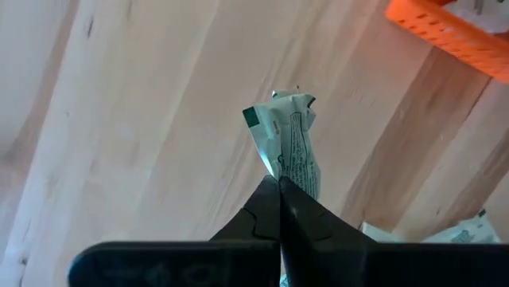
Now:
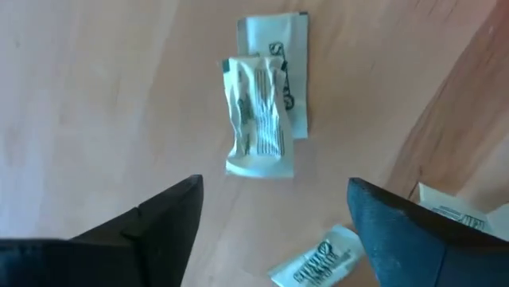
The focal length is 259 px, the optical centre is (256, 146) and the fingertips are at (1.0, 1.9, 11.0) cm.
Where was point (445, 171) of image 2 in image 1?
[382, 214]
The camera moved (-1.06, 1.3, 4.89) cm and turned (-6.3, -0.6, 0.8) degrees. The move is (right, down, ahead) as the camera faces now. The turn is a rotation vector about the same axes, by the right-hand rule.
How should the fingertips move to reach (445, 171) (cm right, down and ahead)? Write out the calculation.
In image 1: (382, 214)
Lens distortion: small
Without the rotation = (382, 214) rotated by (6.3, 0.6, -0.8) degrees = (383, 183)
Shift in x = 383 − 445 = -62 px
Pixels from centre = 383 − 256 = 127 px
Depth = (focal length × move right − pixels from centre × move ahead) ÷ shift = (259 × (-1.06) − 127 × 4.89) ÷ (-62) = (-274.54 − 621.03) ÷ (-62) = -895.57 ÷ (-62) = 14.4 cm
Right of the camera ≈ 10.7 cm
Down from the camera ≈ 1.5 cm
Offset = (right, down, depth) − fingertips = (10.7, 1.5, 14.4) − (1.0, 1.9, 11.0) = (9.7, -0.4, 3.4) cm
Between the fingers? no
